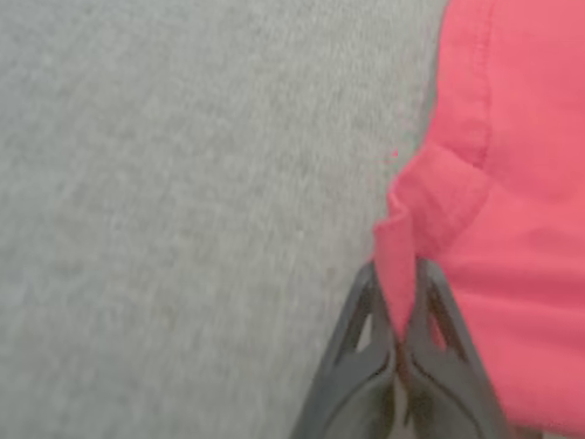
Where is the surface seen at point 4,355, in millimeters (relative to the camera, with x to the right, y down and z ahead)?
(-51, 24, 111)

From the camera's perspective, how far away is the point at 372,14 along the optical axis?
0.19 meters

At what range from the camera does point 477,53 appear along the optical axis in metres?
0.18

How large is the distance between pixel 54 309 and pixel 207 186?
4.1 cm

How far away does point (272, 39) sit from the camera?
175 mm

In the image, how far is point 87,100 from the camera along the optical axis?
0.15 meters

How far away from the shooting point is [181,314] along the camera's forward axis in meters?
0.12

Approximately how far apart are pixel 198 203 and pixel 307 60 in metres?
0.06

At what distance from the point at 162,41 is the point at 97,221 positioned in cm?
6.3

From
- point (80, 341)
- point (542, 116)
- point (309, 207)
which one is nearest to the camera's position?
point (80, 341)

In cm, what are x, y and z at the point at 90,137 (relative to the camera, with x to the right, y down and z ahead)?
(-4.6, -1.9, 14.3)

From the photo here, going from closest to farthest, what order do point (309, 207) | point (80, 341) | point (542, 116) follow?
point (80, 341) < point (309, 207) < point (542, 116)

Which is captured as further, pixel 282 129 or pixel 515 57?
pixel 515 57

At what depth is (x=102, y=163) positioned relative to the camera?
13.9cm

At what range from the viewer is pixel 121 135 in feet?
0.47

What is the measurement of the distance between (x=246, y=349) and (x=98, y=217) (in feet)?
0.14

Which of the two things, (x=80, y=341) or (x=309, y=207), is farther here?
(x=309, y=207)

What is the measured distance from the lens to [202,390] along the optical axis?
0.362 ft

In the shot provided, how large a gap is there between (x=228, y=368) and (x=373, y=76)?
0.10m

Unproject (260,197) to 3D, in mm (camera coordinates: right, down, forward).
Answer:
(-7, -5, 138)

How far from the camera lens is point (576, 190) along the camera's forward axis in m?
0.15

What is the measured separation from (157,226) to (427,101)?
8.6 cm
